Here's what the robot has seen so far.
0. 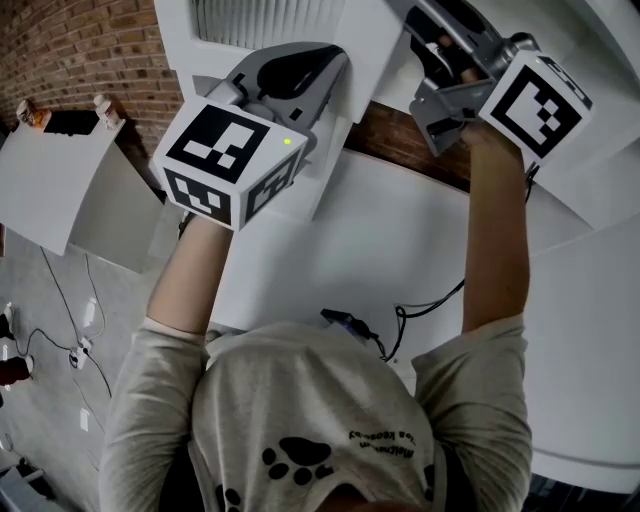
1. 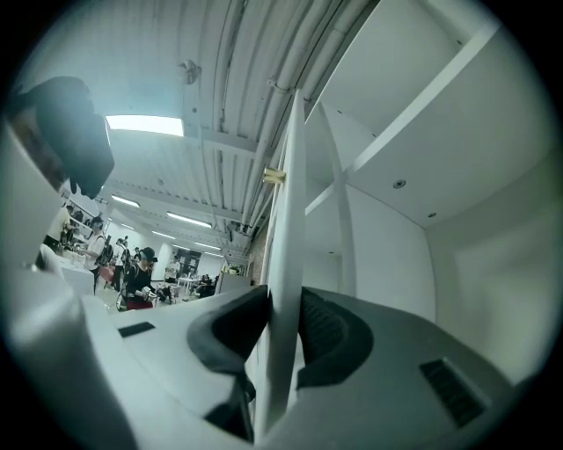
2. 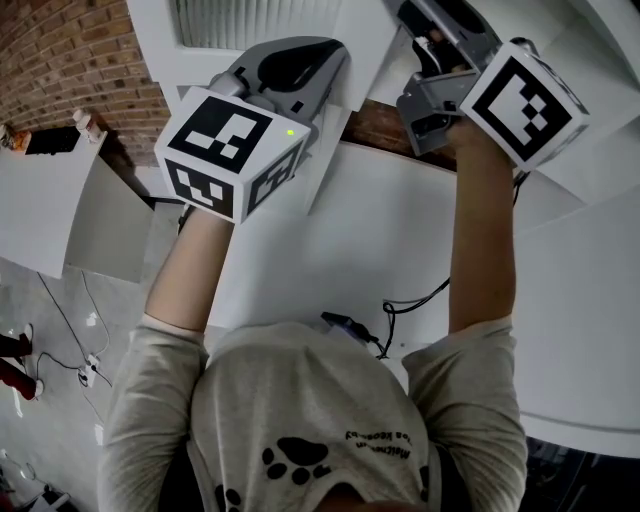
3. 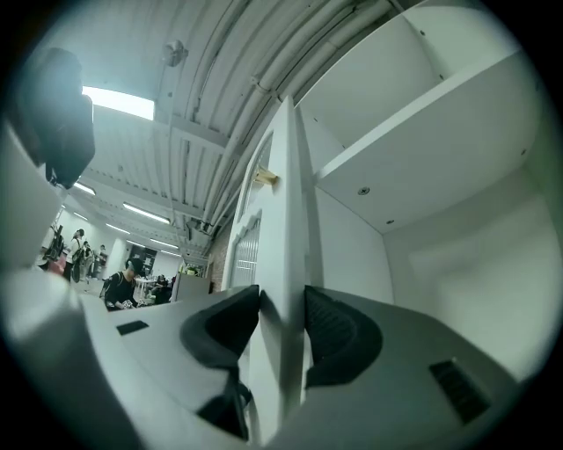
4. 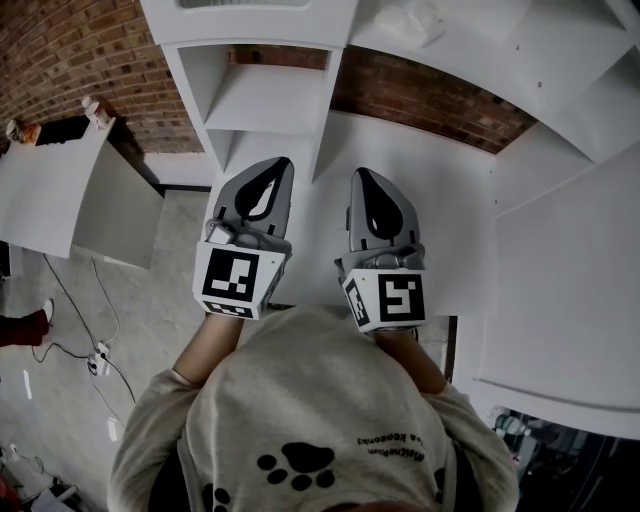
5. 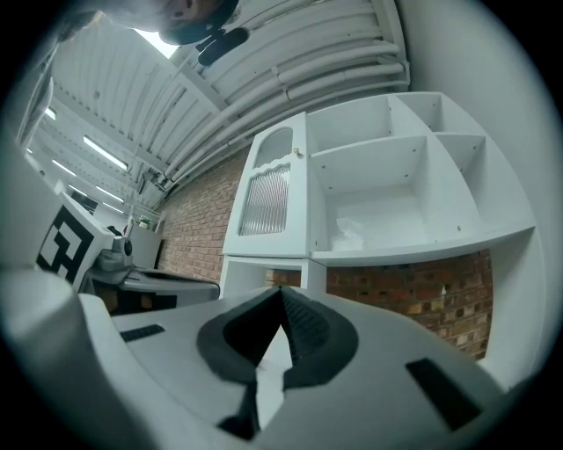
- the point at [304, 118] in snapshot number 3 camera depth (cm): 25
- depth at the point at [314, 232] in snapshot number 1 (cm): 27
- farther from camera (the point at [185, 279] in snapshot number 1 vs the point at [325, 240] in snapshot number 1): point at [185, 279] in snapshot number 1
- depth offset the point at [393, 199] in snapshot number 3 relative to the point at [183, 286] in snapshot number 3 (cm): -144
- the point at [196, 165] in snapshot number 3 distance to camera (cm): 163
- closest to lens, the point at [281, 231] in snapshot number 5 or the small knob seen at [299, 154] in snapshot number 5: point at [281, 231] in snapshot number 5
